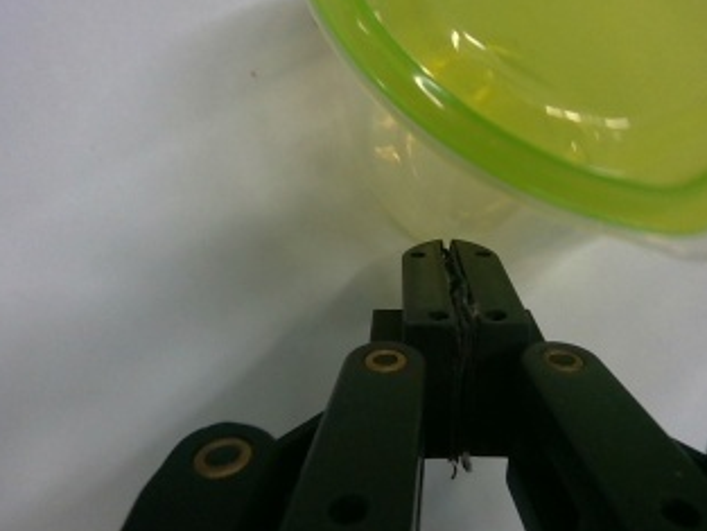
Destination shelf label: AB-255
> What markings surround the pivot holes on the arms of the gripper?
Brass-coloured rings
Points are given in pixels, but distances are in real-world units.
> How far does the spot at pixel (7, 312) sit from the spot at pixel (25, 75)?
65 mm
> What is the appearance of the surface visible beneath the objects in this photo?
The surface is plain and white or pale grey, with soft shadows falling across it.
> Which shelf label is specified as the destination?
The specified destination shelf label is AB-255.
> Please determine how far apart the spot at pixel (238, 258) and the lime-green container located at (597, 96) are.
126 mm
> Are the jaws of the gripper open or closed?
The jaws of the gripper are closed.
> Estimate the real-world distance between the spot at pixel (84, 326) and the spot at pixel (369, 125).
83 mm
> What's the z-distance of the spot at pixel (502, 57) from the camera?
153 mm
